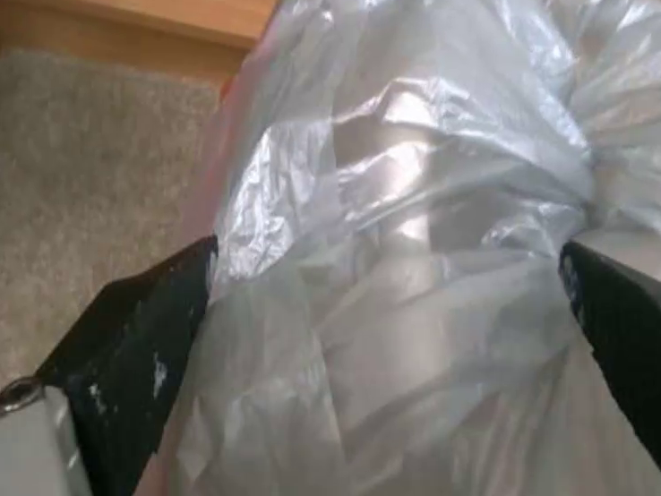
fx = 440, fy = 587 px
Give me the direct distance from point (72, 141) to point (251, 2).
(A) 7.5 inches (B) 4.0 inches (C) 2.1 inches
A
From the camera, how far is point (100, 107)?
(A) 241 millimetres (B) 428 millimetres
B
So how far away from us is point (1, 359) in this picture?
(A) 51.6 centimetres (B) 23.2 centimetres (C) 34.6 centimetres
C
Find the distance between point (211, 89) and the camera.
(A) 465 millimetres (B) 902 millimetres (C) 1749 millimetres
A
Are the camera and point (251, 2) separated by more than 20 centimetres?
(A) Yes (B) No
A
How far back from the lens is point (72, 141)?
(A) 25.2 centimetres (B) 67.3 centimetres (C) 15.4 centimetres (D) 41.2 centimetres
D
